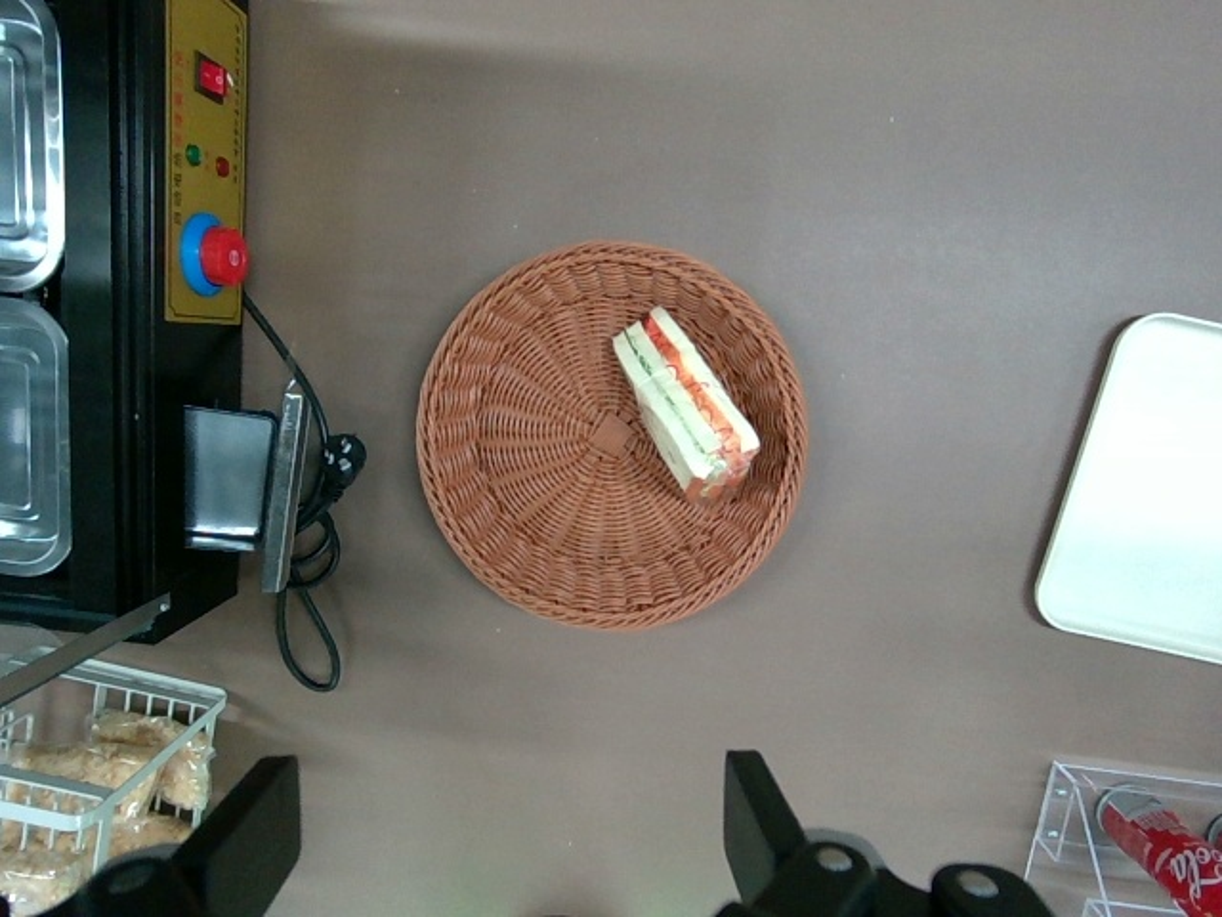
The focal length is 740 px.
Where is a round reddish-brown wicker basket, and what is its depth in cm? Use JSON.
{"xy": [518, 440], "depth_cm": 59.4}
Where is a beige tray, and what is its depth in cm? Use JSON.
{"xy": [1146, 499], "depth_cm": 59.5}
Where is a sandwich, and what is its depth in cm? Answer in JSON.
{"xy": [684, 405], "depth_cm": 50.2}
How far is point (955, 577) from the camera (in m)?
0.614
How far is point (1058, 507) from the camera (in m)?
0.601
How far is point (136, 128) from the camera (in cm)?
46.0
